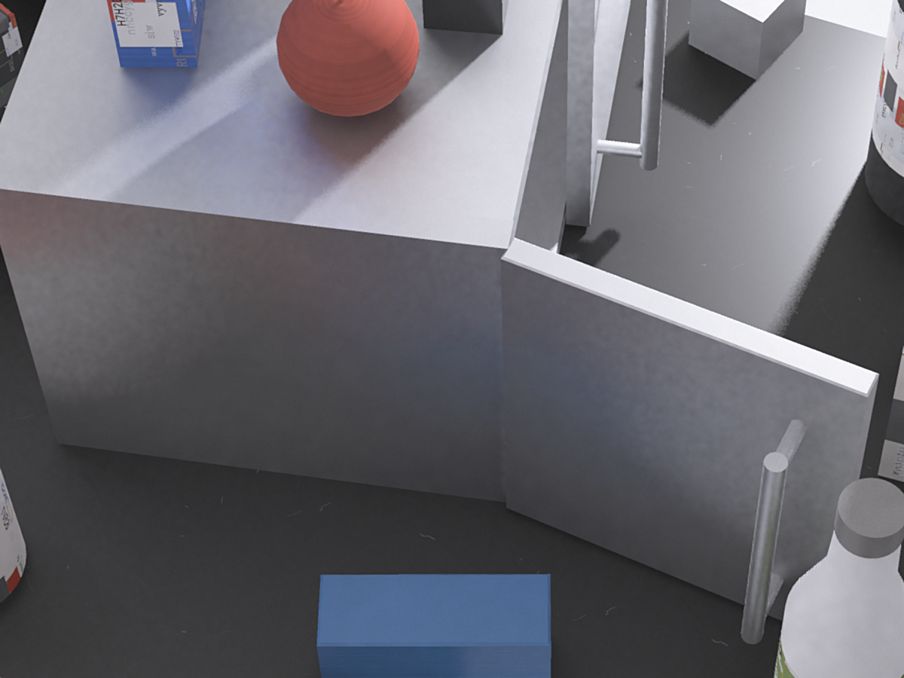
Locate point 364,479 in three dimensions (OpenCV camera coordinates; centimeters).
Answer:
(-4.8, 7.6, 132.0)

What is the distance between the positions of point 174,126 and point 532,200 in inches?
11.54

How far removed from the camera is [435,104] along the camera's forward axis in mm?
1191

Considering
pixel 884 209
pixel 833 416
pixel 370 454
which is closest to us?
pixel 833 416

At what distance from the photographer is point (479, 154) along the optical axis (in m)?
1.17

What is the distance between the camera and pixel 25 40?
152.7cm

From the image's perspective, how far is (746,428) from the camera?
114.5 centimetres

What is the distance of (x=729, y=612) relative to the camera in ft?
4.17

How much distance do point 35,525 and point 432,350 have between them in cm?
25.7

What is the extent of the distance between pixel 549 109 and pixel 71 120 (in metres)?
0.36

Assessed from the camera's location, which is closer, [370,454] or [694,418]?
[694,418]

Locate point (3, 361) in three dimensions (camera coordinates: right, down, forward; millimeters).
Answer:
(-254, 13, 1380)

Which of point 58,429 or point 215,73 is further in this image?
point 58,429

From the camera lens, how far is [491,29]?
121.5 centimetres

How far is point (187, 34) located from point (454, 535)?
1.008 ft

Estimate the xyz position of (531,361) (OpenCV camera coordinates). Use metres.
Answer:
(0.039, 0.011, 1.188)

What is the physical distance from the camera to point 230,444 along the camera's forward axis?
1316 millimetres

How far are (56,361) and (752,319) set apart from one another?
39.3cm

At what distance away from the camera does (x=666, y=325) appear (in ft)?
3.65

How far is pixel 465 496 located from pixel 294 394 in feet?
0.39

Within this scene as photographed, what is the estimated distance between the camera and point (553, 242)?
1397mm

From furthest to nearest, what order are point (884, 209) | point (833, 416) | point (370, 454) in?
point (884, 209)
point (370, 454)
point (833, 416)
